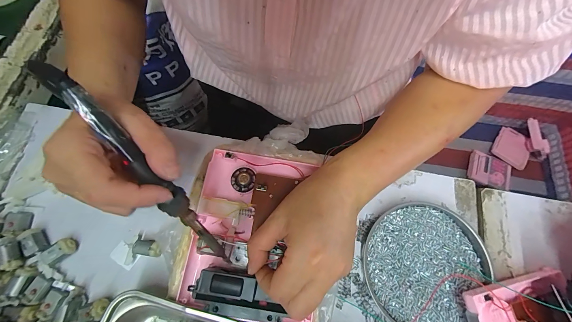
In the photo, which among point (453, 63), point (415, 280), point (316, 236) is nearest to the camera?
point (316, 236)

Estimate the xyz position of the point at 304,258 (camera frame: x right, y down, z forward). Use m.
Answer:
(0.014, 0.072, 0.185)

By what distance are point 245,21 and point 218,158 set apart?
14.0 cm

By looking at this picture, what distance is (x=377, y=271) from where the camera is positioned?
0.28 meters

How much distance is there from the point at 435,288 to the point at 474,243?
0.07m

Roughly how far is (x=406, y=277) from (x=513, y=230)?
0.15 meters

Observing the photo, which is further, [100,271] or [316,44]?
[100,271]

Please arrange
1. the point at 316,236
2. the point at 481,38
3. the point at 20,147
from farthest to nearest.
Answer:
the point at 20,147 > the point at 481,38 > the point at 316,236

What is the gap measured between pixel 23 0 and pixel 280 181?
0.53m

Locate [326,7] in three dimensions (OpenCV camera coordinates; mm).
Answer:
(33, -125, 205)

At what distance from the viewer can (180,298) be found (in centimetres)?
24.1

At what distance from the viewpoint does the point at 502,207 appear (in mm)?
308

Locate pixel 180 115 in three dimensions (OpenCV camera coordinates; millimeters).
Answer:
(-359, -156, 863)

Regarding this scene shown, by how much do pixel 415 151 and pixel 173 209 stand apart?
23.0 cm

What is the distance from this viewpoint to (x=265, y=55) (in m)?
0.26

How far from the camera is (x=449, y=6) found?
0.634 ft

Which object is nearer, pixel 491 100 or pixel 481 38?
pixel 481 38

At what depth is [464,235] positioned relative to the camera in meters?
0.29

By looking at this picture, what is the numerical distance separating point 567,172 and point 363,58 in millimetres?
1249

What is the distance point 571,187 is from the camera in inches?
37.33

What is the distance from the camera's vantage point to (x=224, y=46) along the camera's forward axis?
24.9 centimetres

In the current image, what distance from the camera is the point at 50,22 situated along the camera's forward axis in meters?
0.37

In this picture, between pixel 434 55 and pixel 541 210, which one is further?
pixel 541 210
